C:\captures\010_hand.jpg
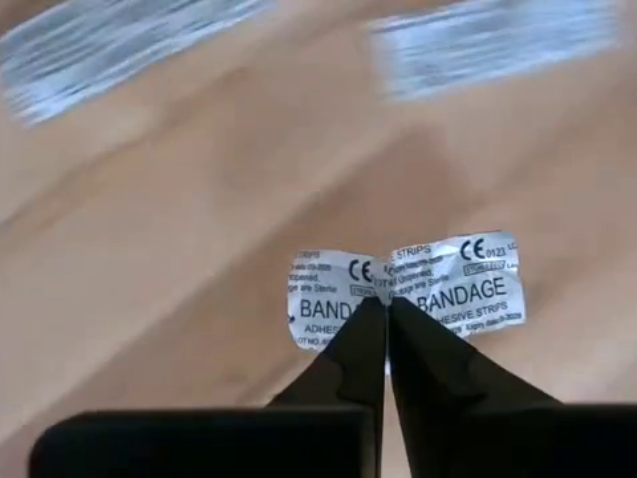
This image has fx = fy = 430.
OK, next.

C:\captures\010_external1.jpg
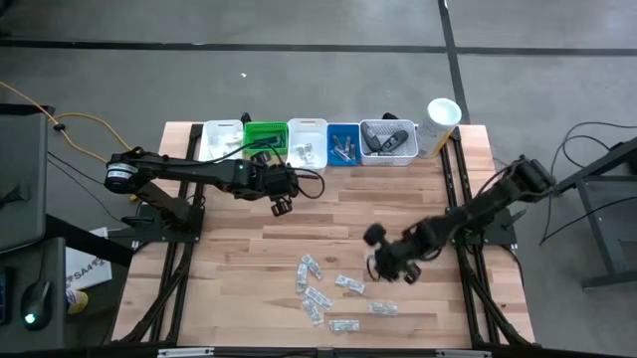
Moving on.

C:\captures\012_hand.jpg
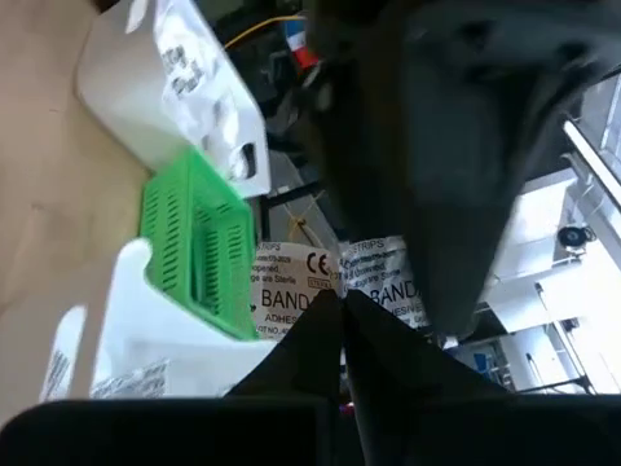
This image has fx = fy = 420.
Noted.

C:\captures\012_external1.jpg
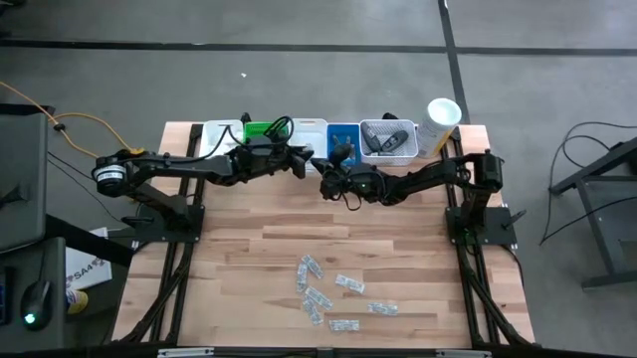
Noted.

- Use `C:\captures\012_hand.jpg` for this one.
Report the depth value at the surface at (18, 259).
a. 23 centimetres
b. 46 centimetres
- a. 23 centimetres
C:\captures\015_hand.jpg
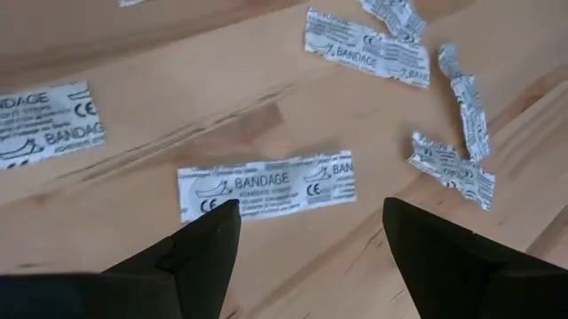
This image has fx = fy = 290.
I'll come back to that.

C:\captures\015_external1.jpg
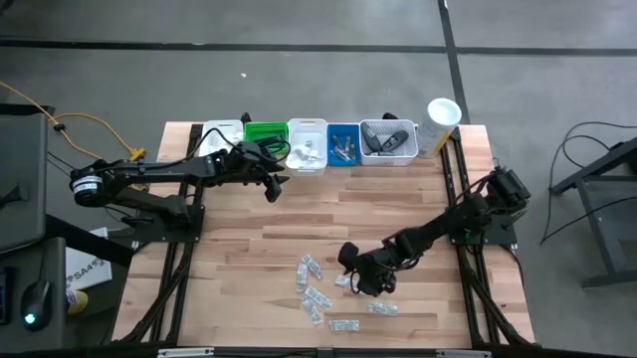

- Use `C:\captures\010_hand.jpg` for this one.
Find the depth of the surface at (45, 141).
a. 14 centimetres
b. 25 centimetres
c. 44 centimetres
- a. 14 centimetres
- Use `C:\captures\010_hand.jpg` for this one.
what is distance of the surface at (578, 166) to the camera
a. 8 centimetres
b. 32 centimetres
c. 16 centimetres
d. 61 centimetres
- c. 16 centimetres
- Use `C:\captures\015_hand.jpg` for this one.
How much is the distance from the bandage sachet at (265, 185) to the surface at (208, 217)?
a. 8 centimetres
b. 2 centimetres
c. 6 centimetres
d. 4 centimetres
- c. 6 centimetres
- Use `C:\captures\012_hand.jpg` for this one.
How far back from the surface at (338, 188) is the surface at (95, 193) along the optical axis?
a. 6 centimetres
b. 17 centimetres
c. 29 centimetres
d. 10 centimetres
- b. 17 centimetres
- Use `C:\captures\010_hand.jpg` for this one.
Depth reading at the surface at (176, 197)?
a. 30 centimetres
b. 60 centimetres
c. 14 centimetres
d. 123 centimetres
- c. 14 centimetres
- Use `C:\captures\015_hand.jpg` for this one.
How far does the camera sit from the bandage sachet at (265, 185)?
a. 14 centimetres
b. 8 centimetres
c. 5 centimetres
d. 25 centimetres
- a. 14 centimetres
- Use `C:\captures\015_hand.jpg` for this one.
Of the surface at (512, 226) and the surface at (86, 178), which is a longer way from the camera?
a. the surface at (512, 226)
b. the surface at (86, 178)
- a. the surface at (512, 226)
